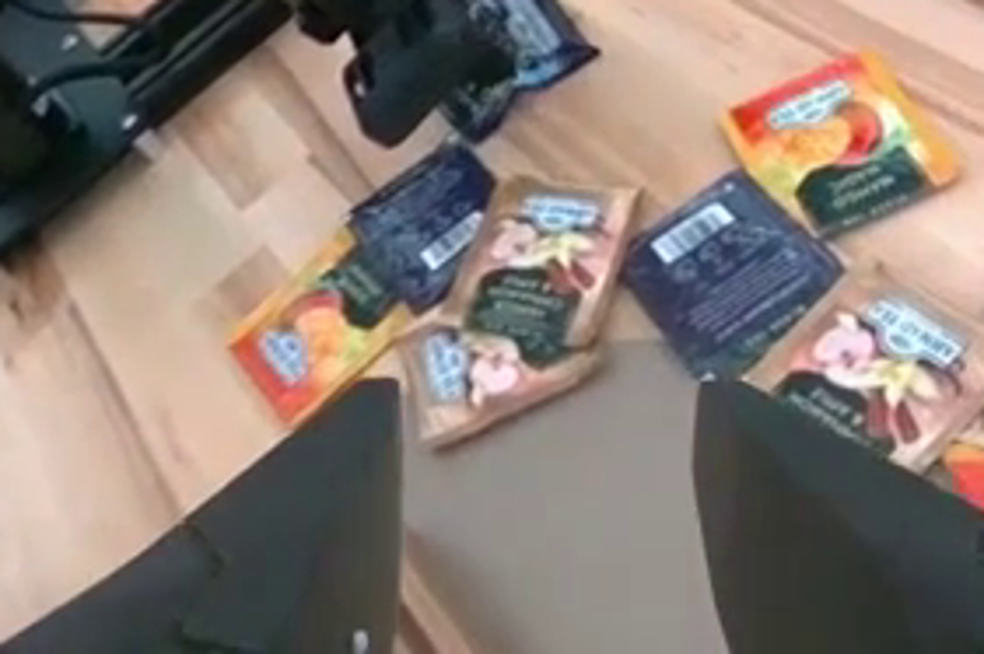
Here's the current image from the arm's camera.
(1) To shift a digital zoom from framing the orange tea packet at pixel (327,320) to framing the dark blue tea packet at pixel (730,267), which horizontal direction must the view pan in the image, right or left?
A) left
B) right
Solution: B
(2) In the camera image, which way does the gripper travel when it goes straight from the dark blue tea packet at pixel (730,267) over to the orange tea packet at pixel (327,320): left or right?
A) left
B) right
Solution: A
